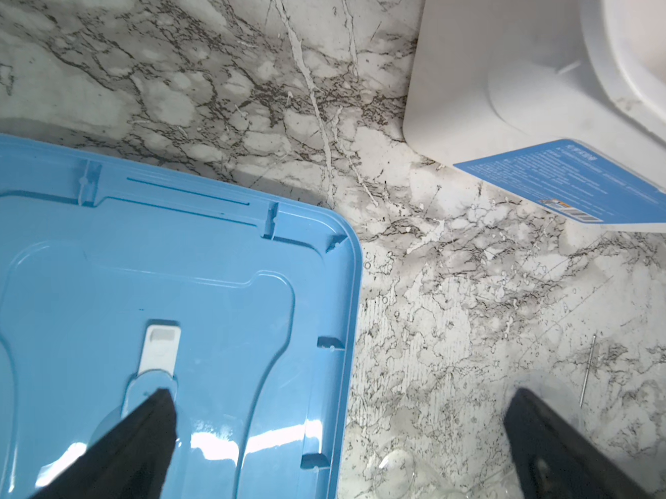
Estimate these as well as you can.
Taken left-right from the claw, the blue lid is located 0.152 meters to the left.
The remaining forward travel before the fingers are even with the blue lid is 0.095 meters.
